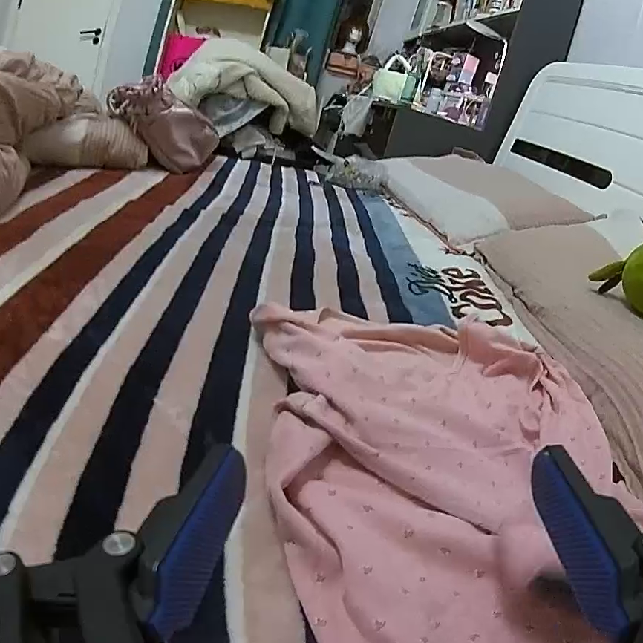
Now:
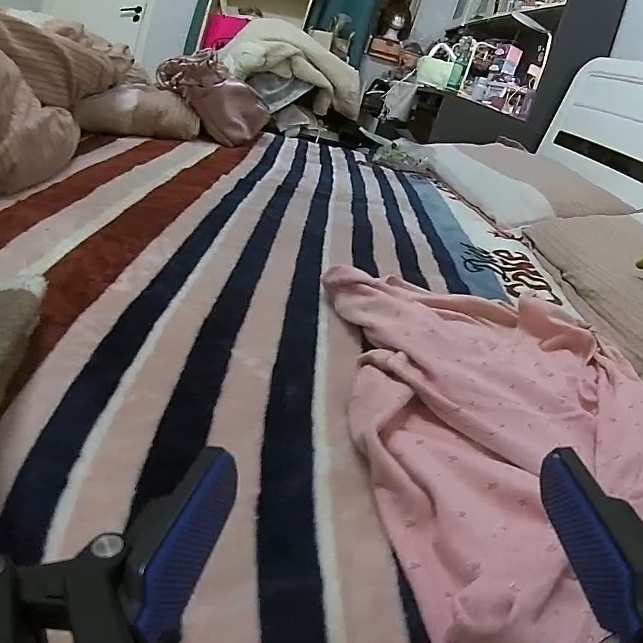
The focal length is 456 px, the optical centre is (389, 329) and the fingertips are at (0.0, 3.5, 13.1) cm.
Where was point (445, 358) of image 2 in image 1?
[369, 398]
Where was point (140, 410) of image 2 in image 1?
[63, 465]
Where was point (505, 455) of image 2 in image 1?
[428, 499]
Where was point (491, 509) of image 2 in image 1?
[408, 560]
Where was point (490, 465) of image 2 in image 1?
[409, 512]
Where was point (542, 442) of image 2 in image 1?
[473, 481]
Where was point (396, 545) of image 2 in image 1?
[304, 601]
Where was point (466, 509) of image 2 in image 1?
[374, 564]
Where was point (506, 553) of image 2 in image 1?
[420, 606]
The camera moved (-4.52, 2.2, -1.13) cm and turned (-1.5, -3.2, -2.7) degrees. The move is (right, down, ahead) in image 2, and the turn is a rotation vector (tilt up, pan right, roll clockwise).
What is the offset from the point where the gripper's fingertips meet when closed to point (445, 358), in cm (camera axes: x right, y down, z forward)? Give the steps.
Same point in image 1: (369, 398)
Lens distortion: small
With the camera's turn undone = (369, 398) rotated by (1.5, 3.2, 2.7) degrees = (392, 385)
Shift in x = 392 − 445 = -53 px
Pixels from centre = 392 − 389 = 3 px
Depth = (focal length × move right − pixels from centre × move ahead) / shift = (456 × (-4.52) − 3 × (-1.13)) / (-53) = (-2061.12 − (-3.39)) / (-53) = -2057.73 / (-53) = 38.8 cm
Right of the camera = (x − centre x) × depth / focal length = (445 − 389) × 38.8 / 456 = 4.8 cm
Down from the camera = (y − centre y) × depth / focal length = (358 − 329) × 38.8 / 456 = 2.5 cm
Offset = (right, down, depth) − fingertips = (4.8, 2.5, 38.8) − (0.0, 3.5, 13.1) = (4.8, -1.0, 25.7) cm
Is that point where the fingertips would close? no
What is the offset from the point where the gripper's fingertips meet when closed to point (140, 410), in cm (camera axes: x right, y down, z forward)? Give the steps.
Same point in image 1: (63, 465)
Lens distortion: too large to triangulate
Estimated depth ≈ 25.8 cm
Right of the camera ≈ -16.0 cm
Down from the camera ≈ 5.2 cm
Offset = (right, down, depth) − fingertips = (-16.0, 5.2, 25.8) − (0.0, 3.5, 13.1) = (-16.0, 1.7, 12.7) cm
Is that point where the fingertips would close? no
